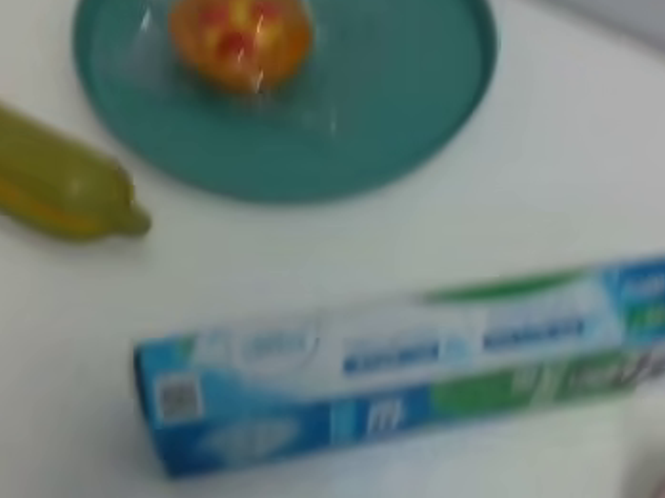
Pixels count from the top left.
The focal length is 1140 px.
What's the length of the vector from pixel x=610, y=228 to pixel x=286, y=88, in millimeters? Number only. 179
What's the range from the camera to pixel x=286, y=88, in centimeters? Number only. 59.7
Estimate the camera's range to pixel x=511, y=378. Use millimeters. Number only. 477
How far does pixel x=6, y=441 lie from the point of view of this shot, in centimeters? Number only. 49.1
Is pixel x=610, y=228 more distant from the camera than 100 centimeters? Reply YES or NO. NO
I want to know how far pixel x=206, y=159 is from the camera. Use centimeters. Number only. 56.6
